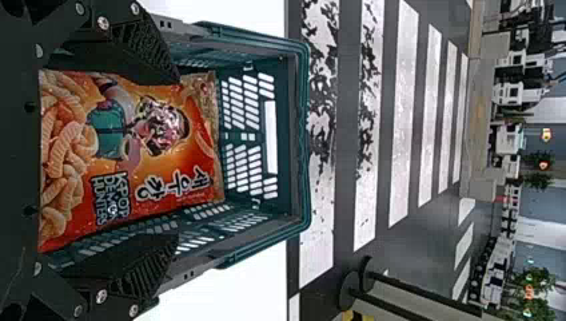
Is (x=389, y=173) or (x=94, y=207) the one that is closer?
(x=94, y=207)

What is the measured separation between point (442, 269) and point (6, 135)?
609.0cm

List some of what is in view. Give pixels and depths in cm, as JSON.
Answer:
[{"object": "snack bag", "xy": [151, 141], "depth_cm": 29.8}]

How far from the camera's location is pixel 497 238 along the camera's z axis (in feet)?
32.88

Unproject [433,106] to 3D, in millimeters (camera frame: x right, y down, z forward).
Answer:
(1957, -690, 3759)

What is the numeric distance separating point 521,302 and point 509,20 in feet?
23.73

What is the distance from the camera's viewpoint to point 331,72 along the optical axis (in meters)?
1.95

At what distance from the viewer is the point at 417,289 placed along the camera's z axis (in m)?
2.37

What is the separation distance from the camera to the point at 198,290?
1.368ft

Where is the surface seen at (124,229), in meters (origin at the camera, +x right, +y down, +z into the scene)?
(-0.170, 0.075, 0.308)

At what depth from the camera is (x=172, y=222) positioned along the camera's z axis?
0.34 metres

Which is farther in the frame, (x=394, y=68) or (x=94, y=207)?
(x=394, y=68)

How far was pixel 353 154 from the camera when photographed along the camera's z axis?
2.27 metres

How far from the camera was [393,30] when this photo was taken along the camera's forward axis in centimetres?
262.6

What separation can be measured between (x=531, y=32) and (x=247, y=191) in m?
9.58

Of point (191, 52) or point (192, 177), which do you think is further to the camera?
point (192, 177)

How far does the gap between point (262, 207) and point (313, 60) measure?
1586mm

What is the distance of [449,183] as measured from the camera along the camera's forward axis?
4832 millimetres
